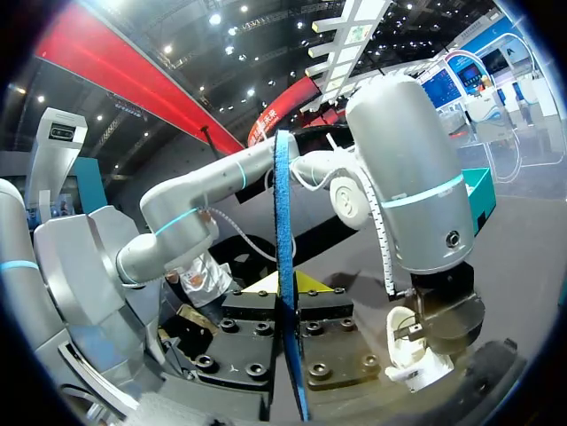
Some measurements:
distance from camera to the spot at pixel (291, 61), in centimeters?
518 cm.
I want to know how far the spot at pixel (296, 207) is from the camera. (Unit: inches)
106 in.
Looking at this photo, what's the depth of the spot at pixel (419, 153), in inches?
5 in.
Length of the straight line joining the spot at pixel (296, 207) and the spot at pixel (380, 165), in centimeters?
254 cm.
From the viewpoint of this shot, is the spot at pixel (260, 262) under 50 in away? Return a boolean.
False
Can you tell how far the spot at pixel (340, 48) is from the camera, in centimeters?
493 cm.
